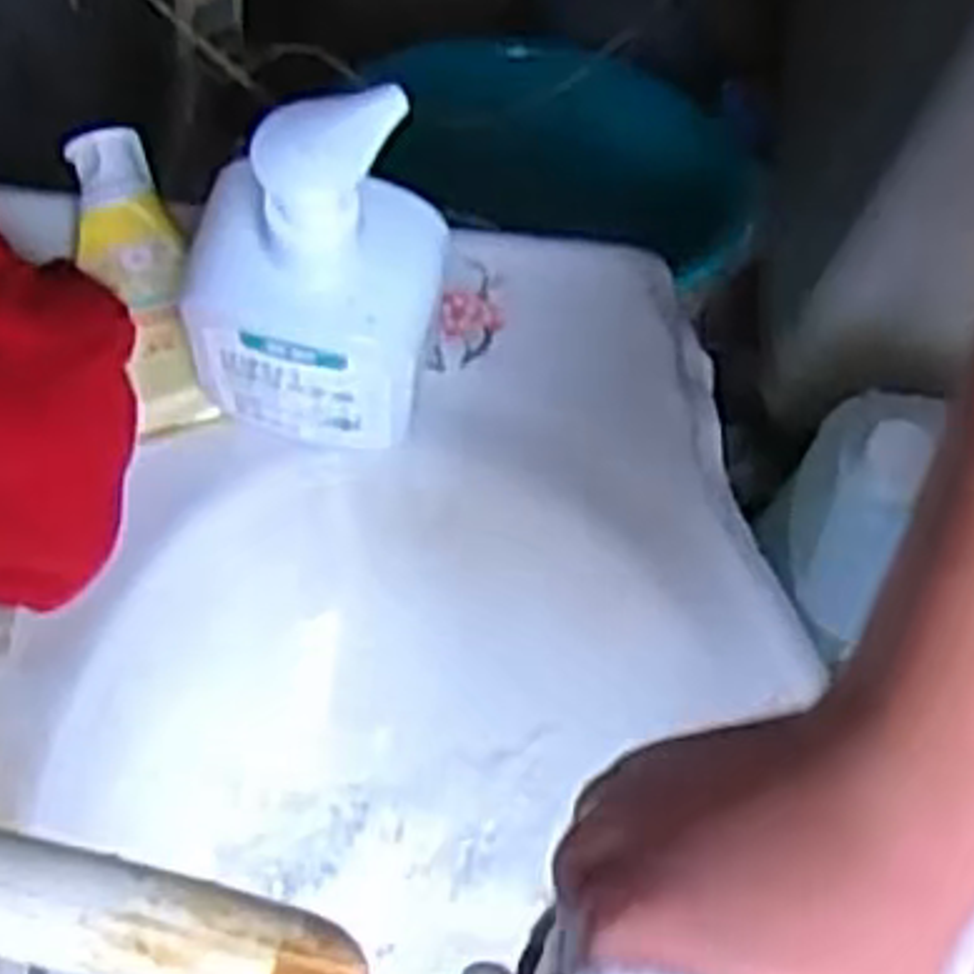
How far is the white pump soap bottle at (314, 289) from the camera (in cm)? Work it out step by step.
Edge pixels: (324, 96), (324, 445)
Real size ≈ 11.8 cm
Size in the image = 445 - 96 = 349 px
Focal length ≈ 1560 px
Distance = focal length × real size / size in the image = 1560 × 11.8 / 349 = 52.7 cm
